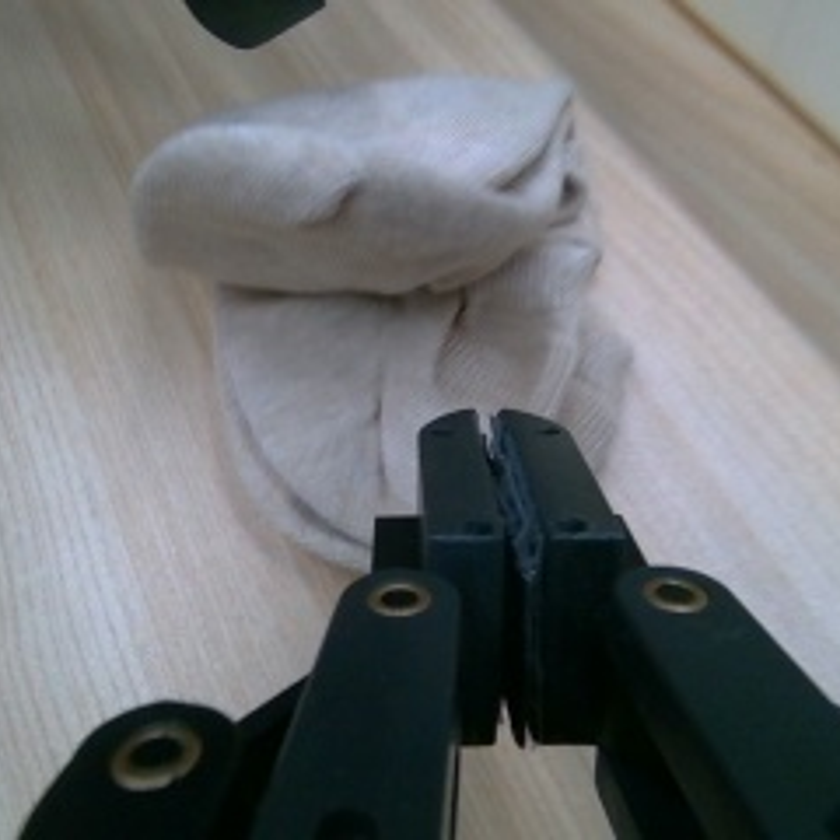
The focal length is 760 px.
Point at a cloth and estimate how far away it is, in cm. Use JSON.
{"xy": [421, 334], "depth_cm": 13.9}
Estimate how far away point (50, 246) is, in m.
0.18
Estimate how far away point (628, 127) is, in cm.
18.9
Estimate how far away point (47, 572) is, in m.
0.14
